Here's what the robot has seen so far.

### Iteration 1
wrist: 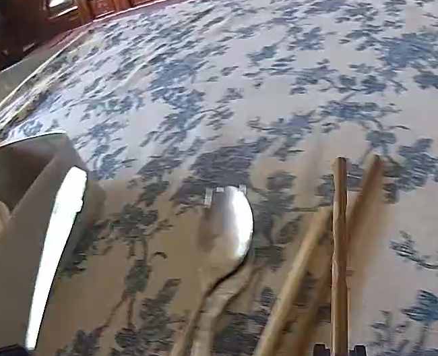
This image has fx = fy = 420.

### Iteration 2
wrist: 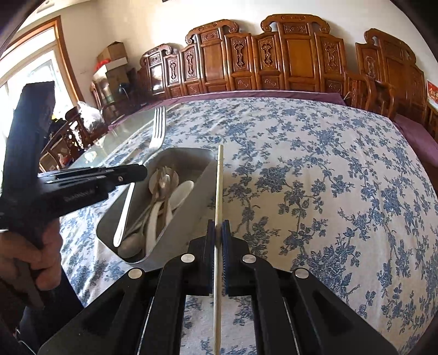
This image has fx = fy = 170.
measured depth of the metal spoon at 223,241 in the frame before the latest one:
20.8 centimetres
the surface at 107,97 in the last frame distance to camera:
148.3 centimetres
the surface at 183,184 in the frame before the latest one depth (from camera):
26.6 centimetres
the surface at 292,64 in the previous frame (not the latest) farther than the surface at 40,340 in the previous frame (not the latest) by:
13.6 centimetres
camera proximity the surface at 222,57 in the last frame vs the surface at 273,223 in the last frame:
The surface at 273,223 in the last frame
